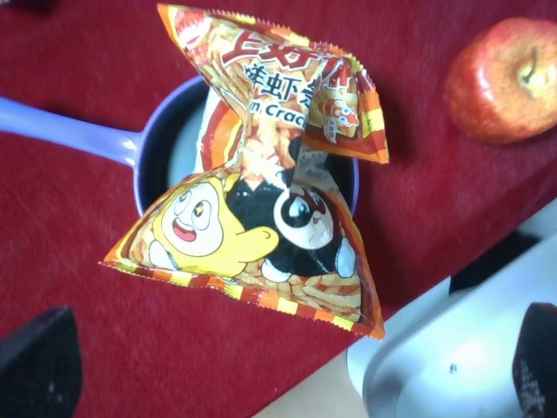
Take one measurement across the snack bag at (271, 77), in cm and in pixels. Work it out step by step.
Actual size ≈ 12.4 cm
Edges: (173, 40), (383, 120)
Size in the image = sqrt((383 - 173)^2 + (120 - 40)^2) = 225 px
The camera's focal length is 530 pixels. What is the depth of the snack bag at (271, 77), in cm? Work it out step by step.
Distance from the camera = focal length * actual size / size in the image = 530 * 12.4 / 225 = 29.2 cm
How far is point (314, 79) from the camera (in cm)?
24.4
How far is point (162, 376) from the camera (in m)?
0.377
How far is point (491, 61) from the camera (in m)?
0.310
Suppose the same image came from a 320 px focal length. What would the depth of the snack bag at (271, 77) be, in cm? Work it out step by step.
Distance from the camera = focal length * actual size / size in the image = 320 * 12.4 / 225 = 17.6 cm
